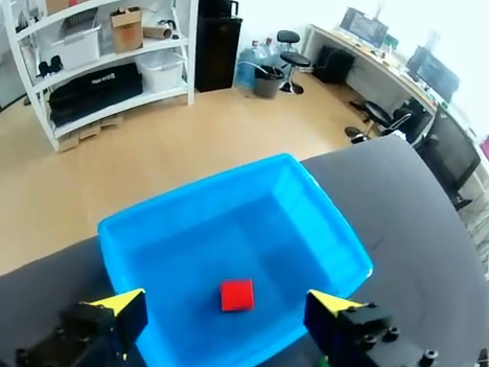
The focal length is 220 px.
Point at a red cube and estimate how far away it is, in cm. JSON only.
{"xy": [237, 296], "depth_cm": 19.9}
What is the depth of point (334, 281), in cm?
23.5
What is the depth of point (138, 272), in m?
0.223
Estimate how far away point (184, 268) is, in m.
0.236
